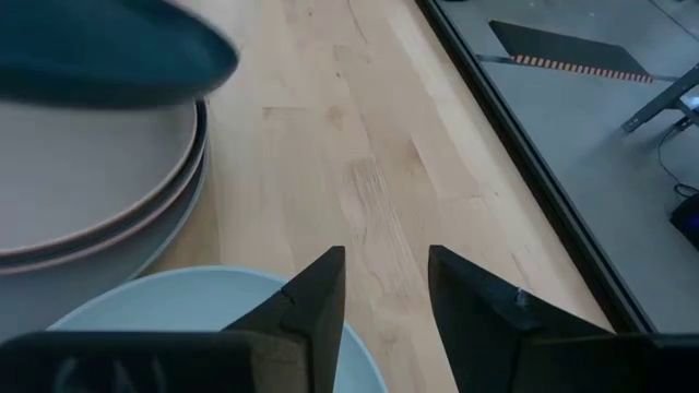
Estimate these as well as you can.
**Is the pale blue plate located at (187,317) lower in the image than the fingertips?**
yes

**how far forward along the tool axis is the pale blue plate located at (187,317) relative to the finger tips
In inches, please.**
2.6

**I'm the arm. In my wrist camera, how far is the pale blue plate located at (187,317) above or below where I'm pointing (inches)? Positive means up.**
-3.0

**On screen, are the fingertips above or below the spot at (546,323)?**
above

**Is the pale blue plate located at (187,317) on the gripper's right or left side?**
left

